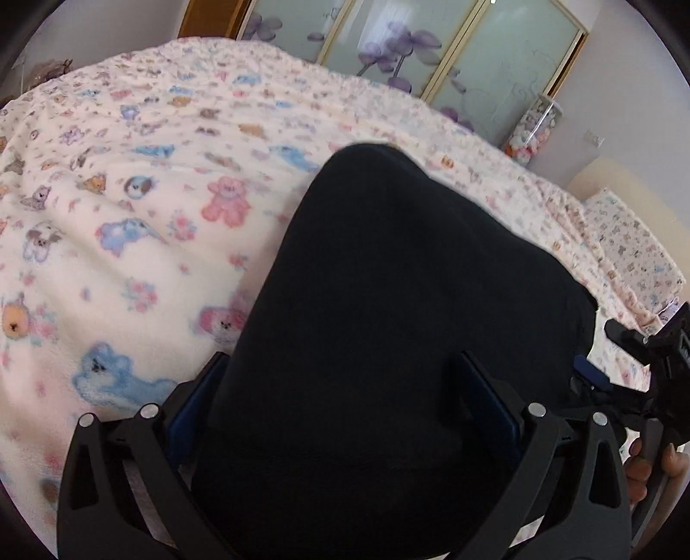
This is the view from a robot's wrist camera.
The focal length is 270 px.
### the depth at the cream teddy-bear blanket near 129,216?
4.5 inches

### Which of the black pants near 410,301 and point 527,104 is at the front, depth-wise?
The black pants near 410,301

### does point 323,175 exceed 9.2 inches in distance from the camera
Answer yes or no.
No

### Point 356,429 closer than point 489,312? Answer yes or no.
Yes

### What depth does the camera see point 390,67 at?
57.4 inches

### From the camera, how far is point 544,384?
4.3 inches

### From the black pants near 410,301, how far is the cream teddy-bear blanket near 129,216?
6.3 inches

